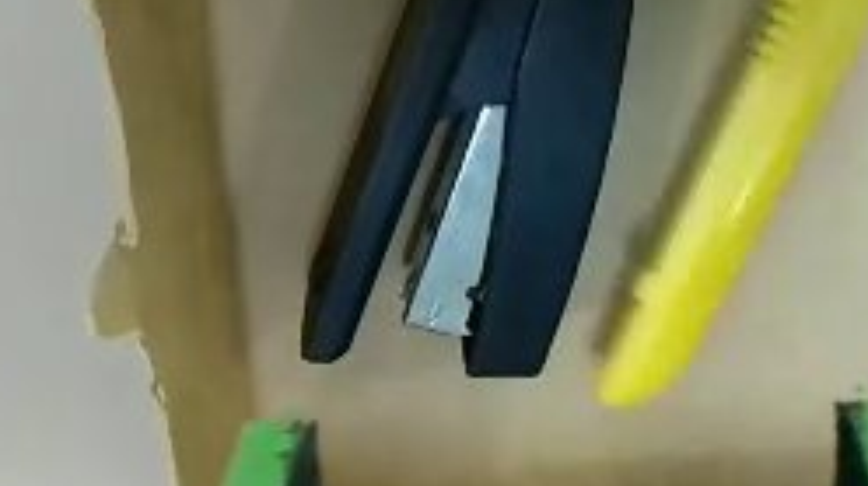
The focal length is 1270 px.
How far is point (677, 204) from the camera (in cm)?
28.4
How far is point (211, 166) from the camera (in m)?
0.269
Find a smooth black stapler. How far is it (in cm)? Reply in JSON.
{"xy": [509, 40], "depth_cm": 24.5}
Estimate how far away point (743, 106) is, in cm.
27.0
